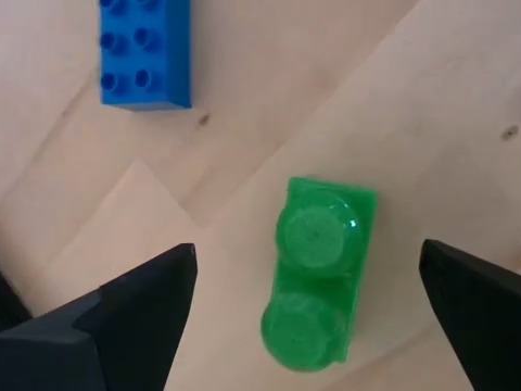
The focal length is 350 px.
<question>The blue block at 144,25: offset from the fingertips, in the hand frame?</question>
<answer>2.4 inches to the left, then 2.8 inches up, then 2.1 inches forward.</answer>
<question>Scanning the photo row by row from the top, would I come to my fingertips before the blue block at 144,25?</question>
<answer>No.</answer>
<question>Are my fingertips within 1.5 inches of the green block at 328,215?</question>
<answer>Yes.</answer>
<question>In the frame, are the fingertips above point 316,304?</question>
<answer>Yes.</answer>
